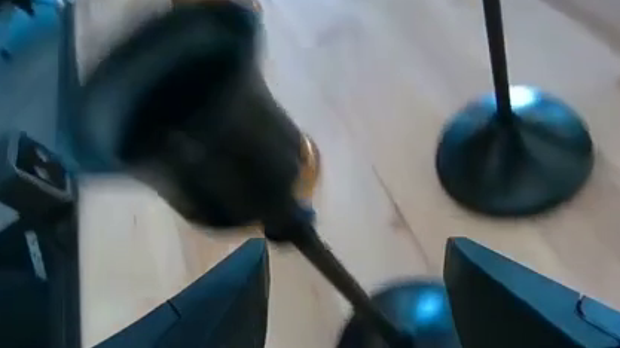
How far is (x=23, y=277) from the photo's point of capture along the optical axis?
33.9cm

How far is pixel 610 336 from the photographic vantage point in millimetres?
62

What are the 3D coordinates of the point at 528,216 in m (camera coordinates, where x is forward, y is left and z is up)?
(0.210, -0.096, -0.019)

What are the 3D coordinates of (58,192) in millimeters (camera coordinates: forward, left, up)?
(325, 167, -12)

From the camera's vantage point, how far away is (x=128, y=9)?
48.5cm

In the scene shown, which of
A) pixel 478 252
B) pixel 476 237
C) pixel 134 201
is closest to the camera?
pixel 478 252

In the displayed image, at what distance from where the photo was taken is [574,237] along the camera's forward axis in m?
0.198

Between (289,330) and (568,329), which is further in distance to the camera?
(289,330)

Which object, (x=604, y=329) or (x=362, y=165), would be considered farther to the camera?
(x=362, y=165)

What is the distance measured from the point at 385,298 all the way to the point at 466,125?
0.299ft

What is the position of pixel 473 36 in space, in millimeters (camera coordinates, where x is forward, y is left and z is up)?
(282, -96, 80)

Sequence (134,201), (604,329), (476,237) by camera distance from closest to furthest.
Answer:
(604,329), (476,237), (134,201)

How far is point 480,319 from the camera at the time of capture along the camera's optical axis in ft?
0.288

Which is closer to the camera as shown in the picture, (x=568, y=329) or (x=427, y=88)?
(x=568, y=329)

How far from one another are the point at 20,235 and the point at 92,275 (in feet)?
0.326

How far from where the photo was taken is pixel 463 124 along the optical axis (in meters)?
0.234

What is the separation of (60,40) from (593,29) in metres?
0.493

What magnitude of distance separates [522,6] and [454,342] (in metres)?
0.200

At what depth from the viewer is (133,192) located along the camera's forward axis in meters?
0.328

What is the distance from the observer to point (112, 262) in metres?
0.299

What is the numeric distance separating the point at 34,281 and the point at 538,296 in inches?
13.41

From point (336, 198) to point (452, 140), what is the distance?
0.219 feet

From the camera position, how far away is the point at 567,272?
0.192 m
